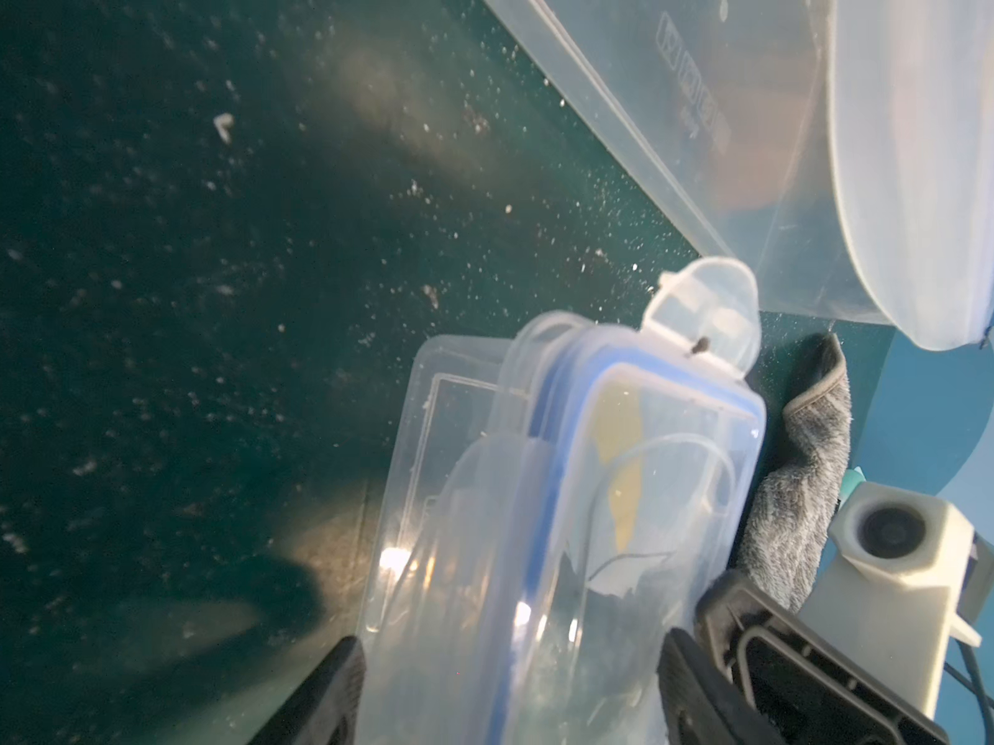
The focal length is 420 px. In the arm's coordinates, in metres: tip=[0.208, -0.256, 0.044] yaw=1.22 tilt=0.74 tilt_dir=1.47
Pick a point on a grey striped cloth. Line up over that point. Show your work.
Grey striped cloth: pixel (807, 464)
Where the gripper would land: (434, 567)
Gap right in the image ≈ 0.261 m
Gap up in the image ≈ -0.040 m (as if seen from straight overhead; perspective puts the point's pixel above the landing spot)
Image right, in the arm's axes = (cos(yaw), sin(yaw)) = (cos(1.22), sin(1.22)) = (0.344, 0.939)
Image up, in the arm's axes = (-sin(yaw), cos(yaw)) = (-0.939, 0.344)
Move = gap right × image right + gap up × image up = 0.261 × (0.344, 0.939) + (-0.040) × (-0.939, 0.344) = (0.127, 0.231) m
Target = tip + move = (0.208, -0.256) + (0.127, 0.231) = (0.335, -0.025) m
Distance to move = √(0.127² + 0.231²) = 0.264 m
Lined up before the move (within 0.02 m)? 0.264 ≥ 0.02, so no
